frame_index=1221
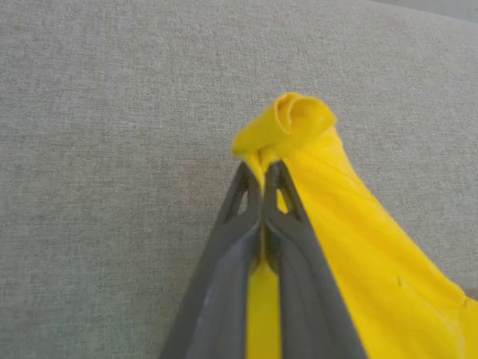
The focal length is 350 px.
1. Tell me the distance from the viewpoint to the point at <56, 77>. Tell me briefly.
Close to 6.3in.
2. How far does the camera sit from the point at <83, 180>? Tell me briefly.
Maybe 6.0in.
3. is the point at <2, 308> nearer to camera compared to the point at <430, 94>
yep
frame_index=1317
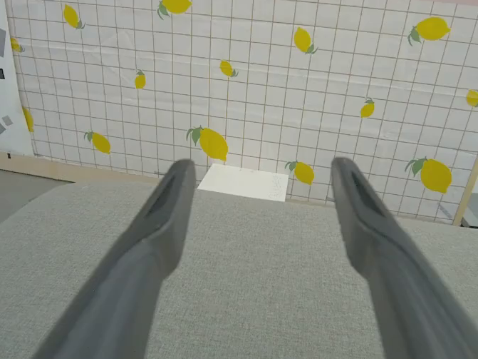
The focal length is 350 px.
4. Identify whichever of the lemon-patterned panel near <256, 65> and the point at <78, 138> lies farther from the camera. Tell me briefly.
The farther one is the point at <78, 138>.
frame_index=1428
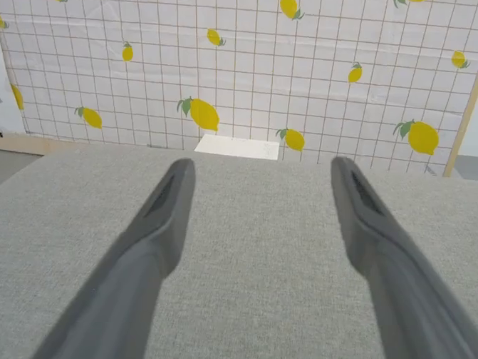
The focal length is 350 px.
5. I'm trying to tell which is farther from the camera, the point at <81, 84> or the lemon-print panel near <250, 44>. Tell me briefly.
I think the point at <81, 84>.
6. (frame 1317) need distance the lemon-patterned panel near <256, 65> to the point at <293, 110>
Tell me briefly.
That's roughly 5.7in.
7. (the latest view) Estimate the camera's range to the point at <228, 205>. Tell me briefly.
Looks like 14.0in.
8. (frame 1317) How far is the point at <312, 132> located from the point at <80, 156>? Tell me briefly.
Straight line: 27.4in.
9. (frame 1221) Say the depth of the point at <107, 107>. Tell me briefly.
That's 6.5in.
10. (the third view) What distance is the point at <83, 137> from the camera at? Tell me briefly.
It's roughly 41.8in from the lens.
